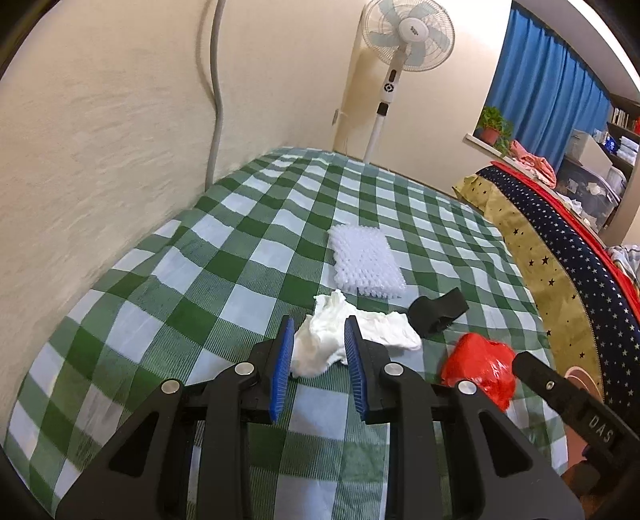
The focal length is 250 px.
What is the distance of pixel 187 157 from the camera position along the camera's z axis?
21.3cm

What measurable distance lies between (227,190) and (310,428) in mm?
239

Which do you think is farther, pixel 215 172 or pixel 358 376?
pixel 215 172

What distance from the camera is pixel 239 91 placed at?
241mm

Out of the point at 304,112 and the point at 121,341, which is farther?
the point at 304,112

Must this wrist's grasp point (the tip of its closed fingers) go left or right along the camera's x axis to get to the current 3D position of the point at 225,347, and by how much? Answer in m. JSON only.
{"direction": "left", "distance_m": 0.056}

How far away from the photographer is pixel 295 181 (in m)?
0.328

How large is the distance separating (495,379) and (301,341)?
0.150 meters

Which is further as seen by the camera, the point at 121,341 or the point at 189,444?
the point at 121,341

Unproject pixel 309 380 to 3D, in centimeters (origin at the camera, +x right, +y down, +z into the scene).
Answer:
(-0.7, 7.2, 13.7)

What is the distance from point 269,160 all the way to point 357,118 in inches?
44.11

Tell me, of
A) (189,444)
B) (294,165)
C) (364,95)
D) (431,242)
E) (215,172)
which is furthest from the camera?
(364,95)

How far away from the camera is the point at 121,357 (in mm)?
94

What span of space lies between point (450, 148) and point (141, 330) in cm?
159.0

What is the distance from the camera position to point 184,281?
0.492 ft

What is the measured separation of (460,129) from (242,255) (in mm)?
1507

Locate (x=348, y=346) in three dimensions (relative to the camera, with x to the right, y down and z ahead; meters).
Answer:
(0.013, 0.039, 0.107)

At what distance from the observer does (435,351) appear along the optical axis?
0.175 metres

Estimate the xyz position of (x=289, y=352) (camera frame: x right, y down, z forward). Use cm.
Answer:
(-1.4, 4.0, 10.2)

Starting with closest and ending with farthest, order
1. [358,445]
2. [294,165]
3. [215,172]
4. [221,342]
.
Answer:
[358,445] < [221,342] < [215,172] < [294,165]

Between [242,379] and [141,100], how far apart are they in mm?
200

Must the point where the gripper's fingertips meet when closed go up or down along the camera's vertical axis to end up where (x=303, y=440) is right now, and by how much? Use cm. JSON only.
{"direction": "down", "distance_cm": 6.3}

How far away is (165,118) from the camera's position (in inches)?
6.08

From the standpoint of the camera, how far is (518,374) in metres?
0.113

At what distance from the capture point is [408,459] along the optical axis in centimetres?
4.1

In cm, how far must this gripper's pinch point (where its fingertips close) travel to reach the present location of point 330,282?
7.3

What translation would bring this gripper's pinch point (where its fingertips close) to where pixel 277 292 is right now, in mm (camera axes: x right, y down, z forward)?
(-31, -12, 48)
